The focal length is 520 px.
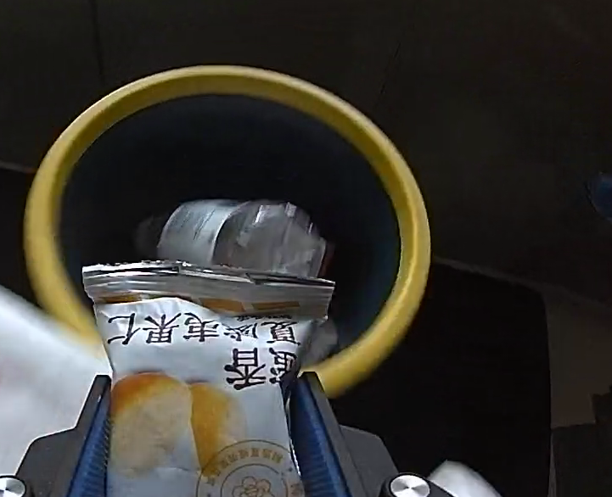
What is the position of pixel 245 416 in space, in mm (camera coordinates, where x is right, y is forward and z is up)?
(-12, 105, -35)

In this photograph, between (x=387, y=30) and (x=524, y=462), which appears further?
(x=524, y=462)

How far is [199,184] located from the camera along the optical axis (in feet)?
1.35

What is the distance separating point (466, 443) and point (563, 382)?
31.3 centimetres

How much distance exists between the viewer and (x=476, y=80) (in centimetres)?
67.4

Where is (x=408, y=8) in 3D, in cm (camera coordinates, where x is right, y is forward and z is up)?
(13.8, 59.3, 29.2)

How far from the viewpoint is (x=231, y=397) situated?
0.11m

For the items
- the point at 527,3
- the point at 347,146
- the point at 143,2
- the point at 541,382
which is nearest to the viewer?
the point at 347,146

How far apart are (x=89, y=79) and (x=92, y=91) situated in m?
0.03

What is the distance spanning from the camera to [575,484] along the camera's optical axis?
931mm

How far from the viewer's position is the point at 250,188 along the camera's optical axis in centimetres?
42.7

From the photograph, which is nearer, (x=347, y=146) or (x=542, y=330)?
(x=347, y=146)

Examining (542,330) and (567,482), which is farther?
(542,330)

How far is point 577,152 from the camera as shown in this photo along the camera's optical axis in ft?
2.45

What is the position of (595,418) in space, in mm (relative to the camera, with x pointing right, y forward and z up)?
(683, 1022, -369)

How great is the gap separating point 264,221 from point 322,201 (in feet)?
0.32

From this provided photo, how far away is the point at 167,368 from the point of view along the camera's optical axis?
10.8 centimetres

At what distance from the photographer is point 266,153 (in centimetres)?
39.6

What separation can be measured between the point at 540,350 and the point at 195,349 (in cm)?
110.4

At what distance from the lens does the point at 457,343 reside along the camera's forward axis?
3.329 feet

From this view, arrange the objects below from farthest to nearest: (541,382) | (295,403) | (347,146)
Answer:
1. (541,382)
2. (347,146)
3. (295,403)

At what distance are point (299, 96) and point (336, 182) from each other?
6.8cm
